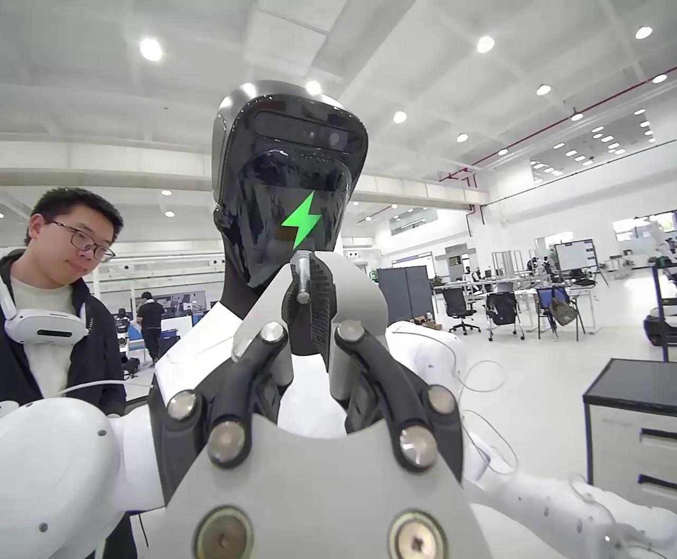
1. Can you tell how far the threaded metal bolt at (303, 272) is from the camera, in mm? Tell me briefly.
The camera is separated from the threaded metal bolt at (303, 272) by 127 mm.
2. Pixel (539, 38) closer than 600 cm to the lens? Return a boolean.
true
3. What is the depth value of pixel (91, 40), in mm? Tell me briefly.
The z-distance from the camera to pixel (91, 40) is 2341 mm.
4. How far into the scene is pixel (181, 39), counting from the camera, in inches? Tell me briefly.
Along the camera's viewing axis, pixel (181, 39) is 100.2 in out.
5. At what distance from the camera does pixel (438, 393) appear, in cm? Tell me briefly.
Pixel (438, 393) lies at roughly 7.2 cm from the camera.
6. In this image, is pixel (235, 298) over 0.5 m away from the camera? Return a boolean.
false
